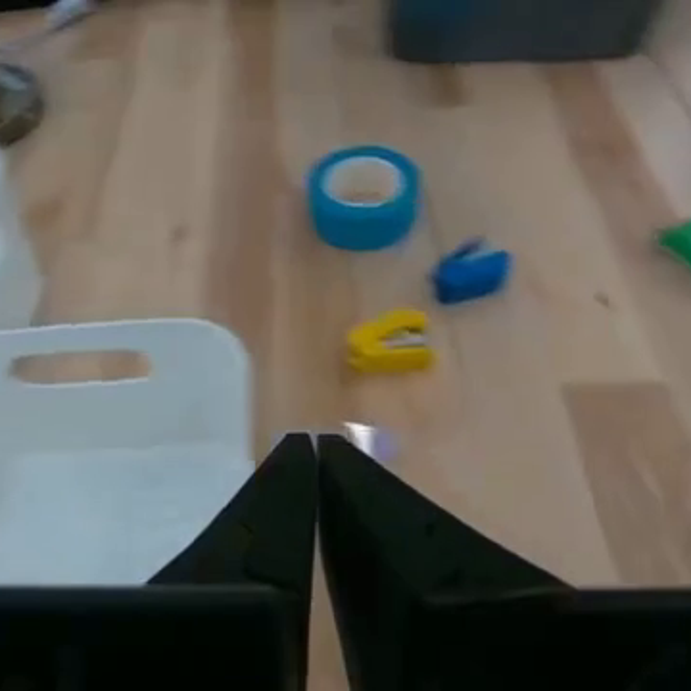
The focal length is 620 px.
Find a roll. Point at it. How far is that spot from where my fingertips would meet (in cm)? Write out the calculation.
Where the fingertips would meet: at (317, 461), depth ≈ 11.0 cm
Roll: at (363, 189), depth ≈ 34.5 cm
Forward = object depth - fingertip depth = 34.5 - 11.0 = 23.5 cm
Right of the fingertips ≈ 4.8 cm
Down from the fingertips ≈ -10.9 cm
Straight-line distance = sqrt(forward^2 + right^2 + down^2) = sqrt(23.5^2 + 4.8^2 + (-10.9)^2) = 26.3 cm
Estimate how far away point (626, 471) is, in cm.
25.5
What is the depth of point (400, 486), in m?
0.08
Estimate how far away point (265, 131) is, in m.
0.43
